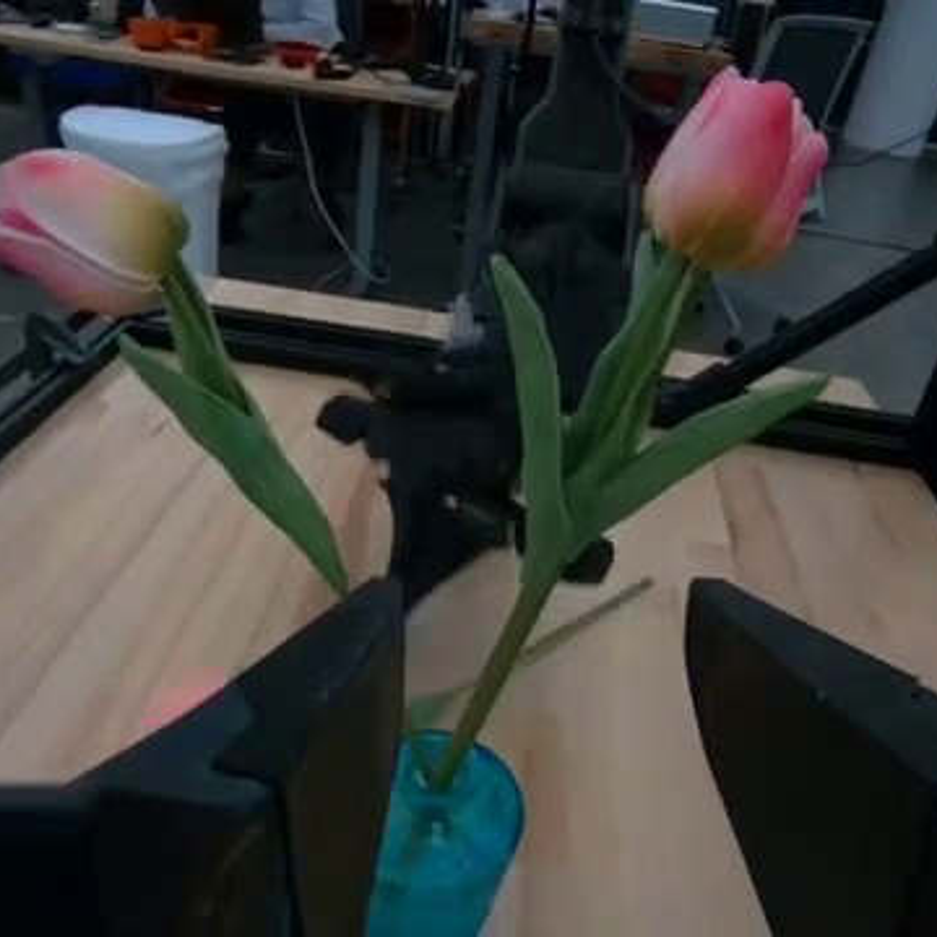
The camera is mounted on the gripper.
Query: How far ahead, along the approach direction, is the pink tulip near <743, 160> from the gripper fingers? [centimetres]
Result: Still 12.5 cm.
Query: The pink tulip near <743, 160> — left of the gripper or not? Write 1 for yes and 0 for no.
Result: 0
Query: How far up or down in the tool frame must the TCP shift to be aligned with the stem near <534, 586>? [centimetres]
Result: In gripper coordinates, the vertical correction needed to align with the stem near <534, 586> is 6.7 cm down.
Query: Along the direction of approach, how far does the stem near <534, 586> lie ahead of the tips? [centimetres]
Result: The stem near <534, 586> is 14.0 cm ahead.
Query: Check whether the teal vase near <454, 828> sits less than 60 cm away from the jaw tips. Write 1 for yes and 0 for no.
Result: 1
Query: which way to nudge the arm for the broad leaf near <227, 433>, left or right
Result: Left!
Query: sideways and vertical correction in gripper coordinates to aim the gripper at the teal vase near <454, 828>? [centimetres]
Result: You'd move 2.0 cm to the left and 17.3 cm down.
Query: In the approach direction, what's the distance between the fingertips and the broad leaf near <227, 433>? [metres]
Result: Estimated 0.123 m.
